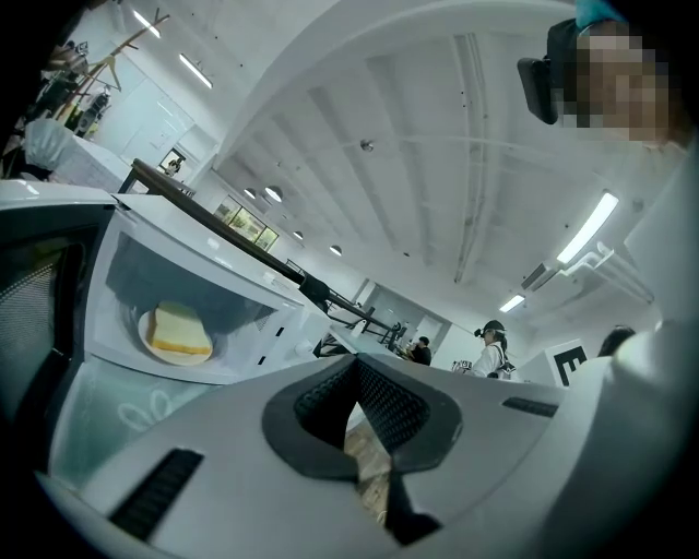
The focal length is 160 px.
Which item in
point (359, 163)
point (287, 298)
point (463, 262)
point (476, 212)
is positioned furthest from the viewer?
point (463, 262)

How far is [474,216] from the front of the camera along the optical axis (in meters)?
2.540

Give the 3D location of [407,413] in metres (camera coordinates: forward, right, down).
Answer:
(0.064, 0.028, 0.064)

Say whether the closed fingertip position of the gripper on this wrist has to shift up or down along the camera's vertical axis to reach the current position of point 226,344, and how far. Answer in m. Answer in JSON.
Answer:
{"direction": "down", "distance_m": 0.110}

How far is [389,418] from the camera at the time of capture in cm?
7.4

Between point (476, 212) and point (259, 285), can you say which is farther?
point (476, 212)

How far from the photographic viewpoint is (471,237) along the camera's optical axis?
301.3 cm

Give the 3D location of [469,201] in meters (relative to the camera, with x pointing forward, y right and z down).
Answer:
(2.372, 2.074, -1.343)

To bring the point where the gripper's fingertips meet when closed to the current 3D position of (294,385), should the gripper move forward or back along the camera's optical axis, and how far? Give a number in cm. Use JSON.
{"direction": "back", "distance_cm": 4.0}

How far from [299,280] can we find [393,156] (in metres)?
2.824

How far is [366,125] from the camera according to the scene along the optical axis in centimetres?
217.0

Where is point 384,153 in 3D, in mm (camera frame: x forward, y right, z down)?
(2559, 641, -2271)

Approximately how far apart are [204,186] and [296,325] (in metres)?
6.407

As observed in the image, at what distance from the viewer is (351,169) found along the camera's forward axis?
326.1 cm

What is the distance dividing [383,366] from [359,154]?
3.720 m

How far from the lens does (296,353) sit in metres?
0.335

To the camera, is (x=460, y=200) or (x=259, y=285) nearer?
(x=259, y=285)

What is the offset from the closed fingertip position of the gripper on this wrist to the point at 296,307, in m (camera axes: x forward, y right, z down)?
(0.221, -0.117, 0.006)

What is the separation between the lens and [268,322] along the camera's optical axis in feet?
1.020

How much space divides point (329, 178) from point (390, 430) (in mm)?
4597

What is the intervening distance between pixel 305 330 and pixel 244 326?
15.5 cm

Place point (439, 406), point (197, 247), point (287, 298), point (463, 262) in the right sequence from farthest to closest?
point (463, 262)
point (287, 298)
point (197, 247)
point (439, 406)

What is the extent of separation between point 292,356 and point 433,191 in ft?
11.526

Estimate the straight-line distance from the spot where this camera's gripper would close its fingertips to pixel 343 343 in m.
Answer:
1.291

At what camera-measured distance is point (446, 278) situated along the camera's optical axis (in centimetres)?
515.2

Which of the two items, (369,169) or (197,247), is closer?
(197,247)

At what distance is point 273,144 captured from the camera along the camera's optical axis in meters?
3.284
